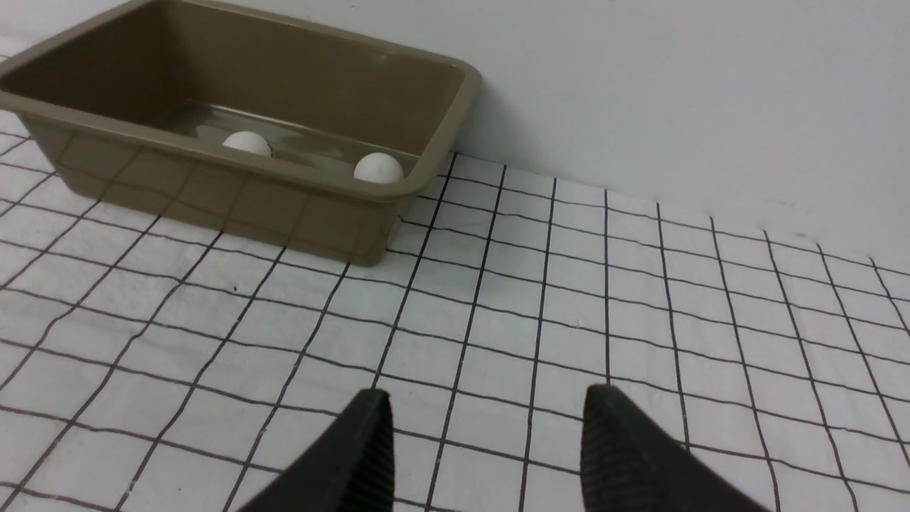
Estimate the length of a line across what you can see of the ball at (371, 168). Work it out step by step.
Physical span ≈ 3.7 cm
Endpoints: (355, 168), (402, 168)
Apparent span = 402 - 355 = 47 px
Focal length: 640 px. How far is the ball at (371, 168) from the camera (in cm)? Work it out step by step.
Distance from the camera = focal length × physical span / apparent span = 640 × 3.7 / 47 = 50.4 cm
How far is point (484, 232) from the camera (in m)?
0.52
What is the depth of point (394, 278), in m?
0.46
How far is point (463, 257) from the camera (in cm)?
49.2
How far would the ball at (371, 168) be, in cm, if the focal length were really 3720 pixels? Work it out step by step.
Distance from the camera = focal length × physical span / apparent span = 3720 × 3.7 / 47 = 292.9 cm
